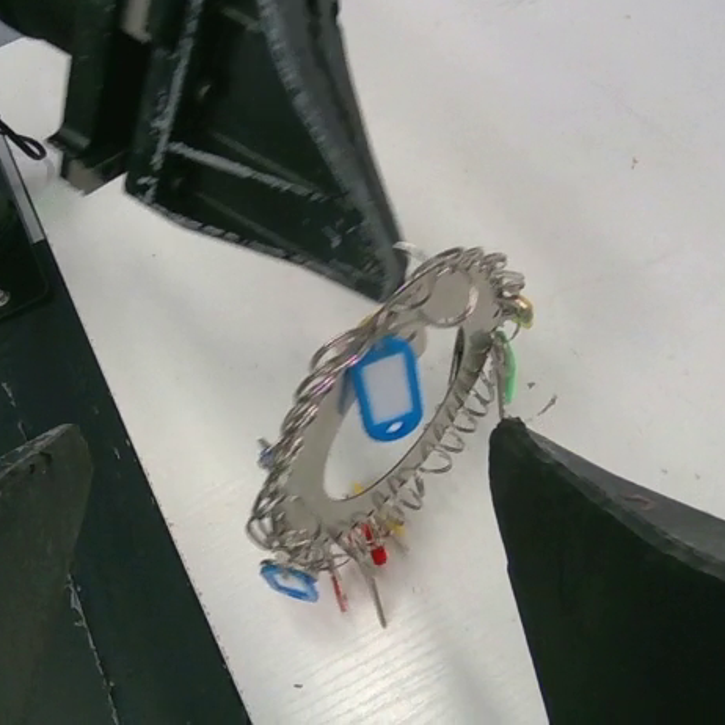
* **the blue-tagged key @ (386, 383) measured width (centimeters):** 2
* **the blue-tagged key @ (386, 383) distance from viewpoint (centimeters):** 22
